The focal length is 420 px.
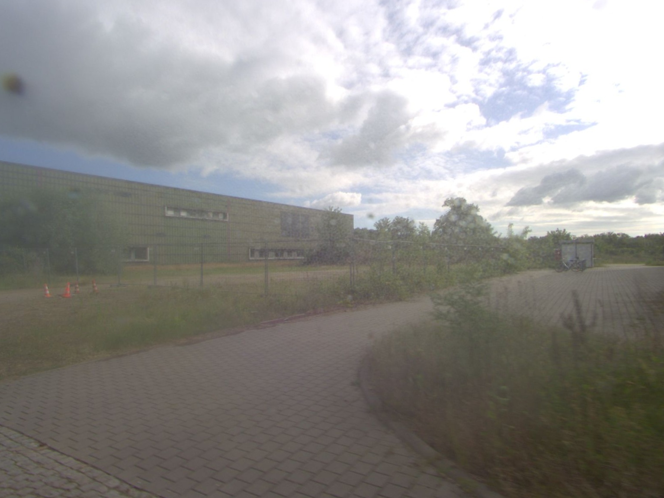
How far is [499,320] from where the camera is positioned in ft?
14.4

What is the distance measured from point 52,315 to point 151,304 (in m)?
2.55

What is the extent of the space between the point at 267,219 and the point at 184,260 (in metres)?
18.1

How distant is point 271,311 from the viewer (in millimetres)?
10104

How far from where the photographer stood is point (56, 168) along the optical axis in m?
44.0

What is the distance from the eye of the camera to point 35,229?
2876 cm

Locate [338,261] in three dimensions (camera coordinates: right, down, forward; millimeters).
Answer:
(893, 1652, 57273)

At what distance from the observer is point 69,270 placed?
30301 mm

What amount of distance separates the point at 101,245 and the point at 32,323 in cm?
2265

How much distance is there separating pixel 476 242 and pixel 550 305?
58.3m

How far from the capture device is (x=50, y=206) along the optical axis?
3028cm

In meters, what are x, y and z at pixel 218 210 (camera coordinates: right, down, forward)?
(-16.52, -5.43, 62.36)

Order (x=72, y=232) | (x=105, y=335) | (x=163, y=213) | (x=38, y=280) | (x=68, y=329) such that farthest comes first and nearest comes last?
(x=163, y=213), (x=72, y=232), (x=38, y=280), (x=68, y=329), (x=105, y=335)

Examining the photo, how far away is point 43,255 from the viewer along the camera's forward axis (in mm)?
30432

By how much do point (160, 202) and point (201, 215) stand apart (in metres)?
10.2

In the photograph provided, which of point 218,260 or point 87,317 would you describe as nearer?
point 87,317

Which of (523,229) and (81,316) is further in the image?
(523,229)

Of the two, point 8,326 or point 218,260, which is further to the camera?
point 218,260

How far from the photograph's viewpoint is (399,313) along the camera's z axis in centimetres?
1054

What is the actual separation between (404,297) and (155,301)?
8.32 metres

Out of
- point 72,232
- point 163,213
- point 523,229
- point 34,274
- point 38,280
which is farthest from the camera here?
point 163,213

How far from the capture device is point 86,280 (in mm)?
24915

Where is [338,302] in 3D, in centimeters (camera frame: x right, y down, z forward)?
(19, 149, 1235)
